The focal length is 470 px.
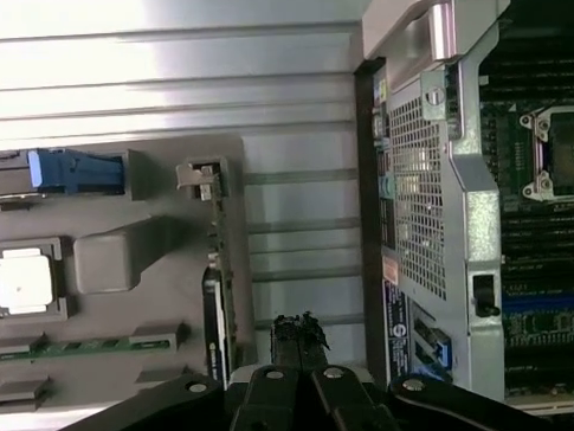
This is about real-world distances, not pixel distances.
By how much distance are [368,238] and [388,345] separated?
0.284ft

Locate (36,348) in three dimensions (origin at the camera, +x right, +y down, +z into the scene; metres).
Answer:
(-0.193, 0.102, 0.355)

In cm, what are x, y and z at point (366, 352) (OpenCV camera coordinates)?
(6.3, 10.8, 37.5)

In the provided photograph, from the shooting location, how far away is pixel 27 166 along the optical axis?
0.705 feet

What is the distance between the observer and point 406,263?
0.308m

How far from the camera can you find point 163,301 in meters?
0.374

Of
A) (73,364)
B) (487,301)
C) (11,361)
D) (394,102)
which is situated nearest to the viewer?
(487,301)

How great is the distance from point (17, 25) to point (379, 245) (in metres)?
0.337

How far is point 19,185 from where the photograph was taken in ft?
0.703

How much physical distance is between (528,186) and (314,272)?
0.598ft

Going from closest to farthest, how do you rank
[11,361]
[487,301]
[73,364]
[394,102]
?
[487,301]
[394,102]
[11,361]
[73,364]

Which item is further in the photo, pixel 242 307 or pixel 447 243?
pixel 242 307

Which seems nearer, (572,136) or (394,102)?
(394,102)

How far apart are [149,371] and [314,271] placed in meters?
0.153

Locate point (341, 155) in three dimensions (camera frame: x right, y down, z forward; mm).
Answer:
(44, -48, 377)

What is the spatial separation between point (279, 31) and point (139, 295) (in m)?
0.240

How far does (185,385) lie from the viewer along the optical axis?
10.4 centimetres

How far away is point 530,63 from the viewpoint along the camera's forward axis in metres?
0.360

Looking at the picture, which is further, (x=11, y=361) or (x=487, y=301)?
(x=11, y=361)

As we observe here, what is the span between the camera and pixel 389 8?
0.834 feet

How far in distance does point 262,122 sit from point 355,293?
0.158 meters

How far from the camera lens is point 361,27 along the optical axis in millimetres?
325

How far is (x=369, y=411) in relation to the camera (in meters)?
0.092
